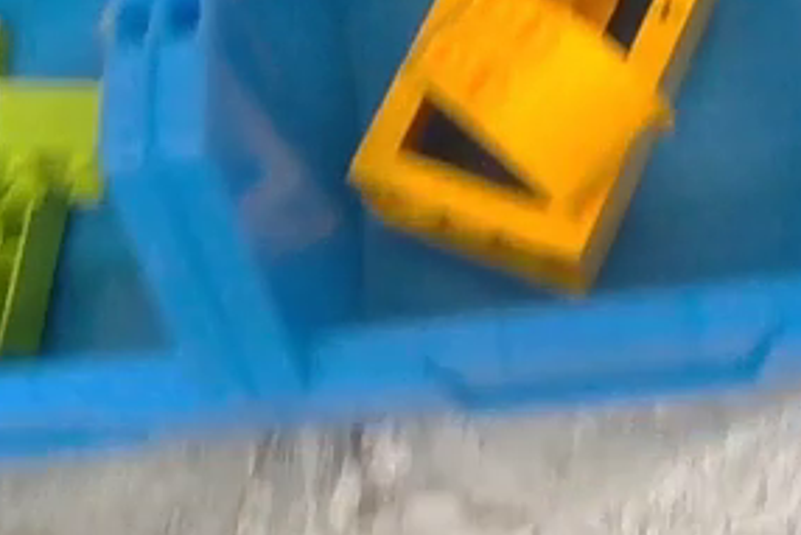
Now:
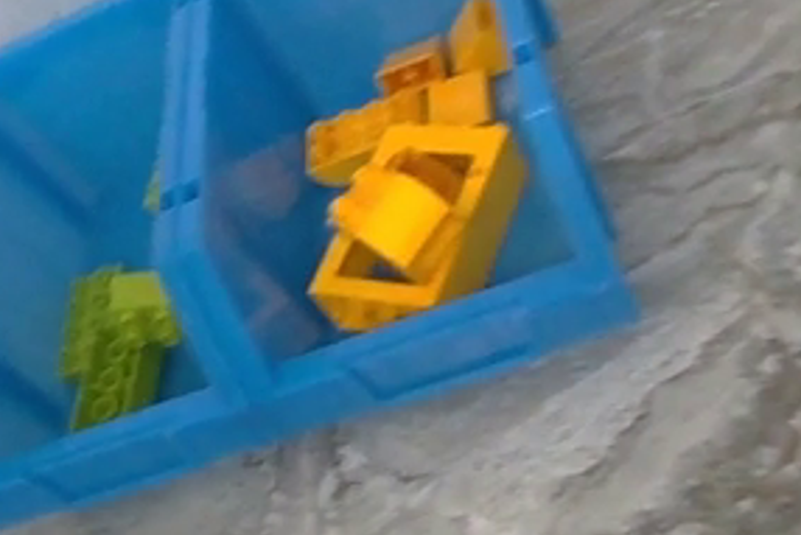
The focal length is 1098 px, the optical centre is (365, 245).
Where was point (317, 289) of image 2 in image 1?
[361, 171]
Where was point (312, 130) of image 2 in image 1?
out of view
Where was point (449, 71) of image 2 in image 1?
out of view
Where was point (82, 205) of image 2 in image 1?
out of view
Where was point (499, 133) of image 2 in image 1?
out of view
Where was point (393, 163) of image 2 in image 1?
out of view
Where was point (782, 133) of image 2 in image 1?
out of view
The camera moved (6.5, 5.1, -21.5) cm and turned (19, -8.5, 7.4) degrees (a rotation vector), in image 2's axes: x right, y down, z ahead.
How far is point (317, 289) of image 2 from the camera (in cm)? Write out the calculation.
Same point in image 1: (361, 171)
Lens distortion: small
Corrected for the turn = (361, 171) rotated by (-19, 8.5, -7.4) degrees = (543, 533)
Parallax in y = 533 − 289 = 244 px
Pixels from centre = 533 − 245 = 288 px
Depth = (focal length × move down − pixels from centre × move ahead) / parallax = (1098 × 5.1 − 288 × (-21.5)) / 244 = (5599.8 − (-6192)) / 244 = 11791.8 / 244 = 48.3 cm
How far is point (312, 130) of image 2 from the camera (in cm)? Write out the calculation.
Same point in image 1: out of view, so can't triangulate
Depth by eye ≈ 56.6 cm
